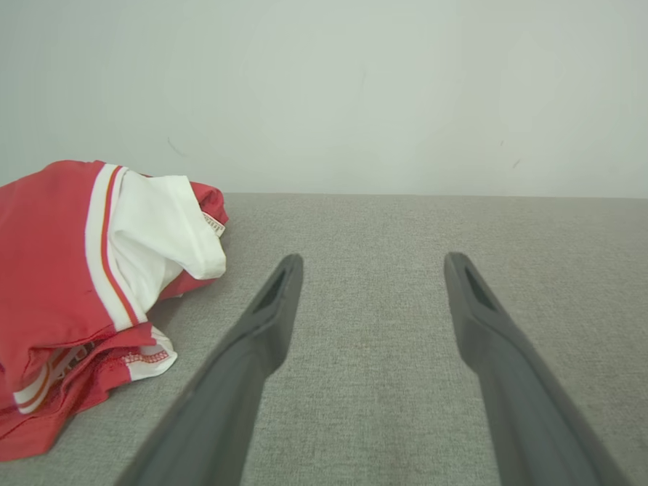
- the spot at pixel (229, 367) compared to the spot at pixel (151, 389), nearer: The spot at pixel (229, 367).
- the spot at pixel (186, 254) compared to the spot at pixel (219, 123), nearer: The spot at pixel (186, 254).
- the spot at pixel (309, 314) compared to the spot at pixel (357, 245), nearer: The spot at pixel (309, 314).
